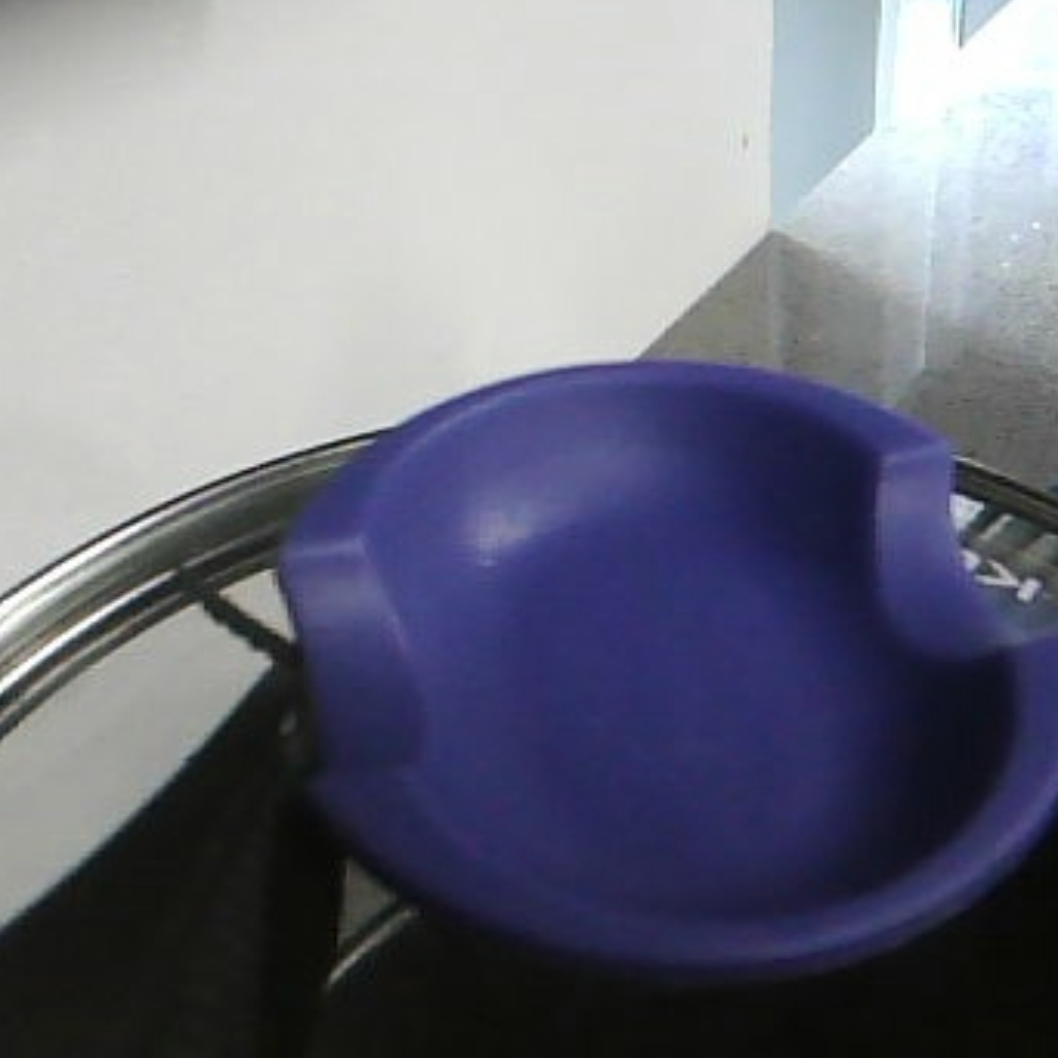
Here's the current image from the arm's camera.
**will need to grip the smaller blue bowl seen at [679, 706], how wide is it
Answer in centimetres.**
4.8 cm

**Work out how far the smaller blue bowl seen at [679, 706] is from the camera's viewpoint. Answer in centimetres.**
10.9 cm

